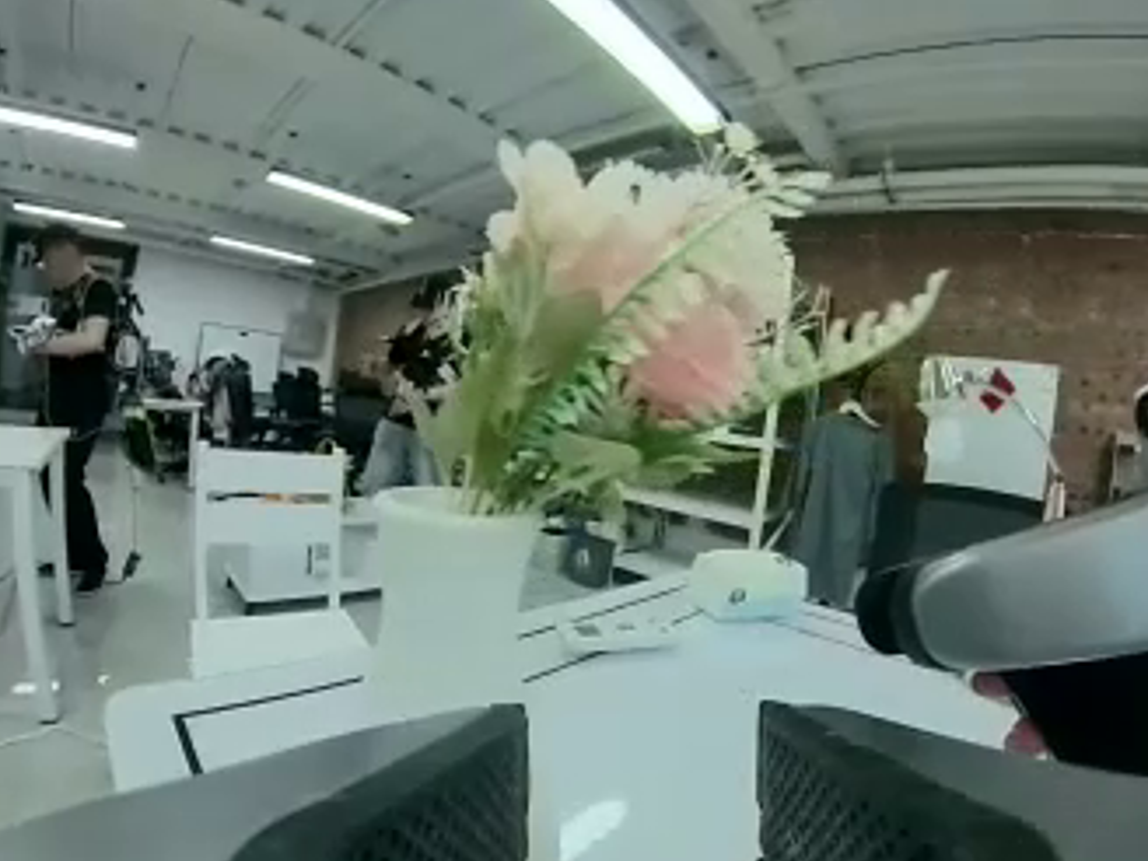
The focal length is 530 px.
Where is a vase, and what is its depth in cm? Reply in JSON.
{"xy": [456, 565], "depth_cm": 15.2}
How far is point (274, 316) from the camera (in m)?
4.878
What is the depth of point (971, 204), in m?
2.413
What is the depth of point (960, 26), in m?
1.690
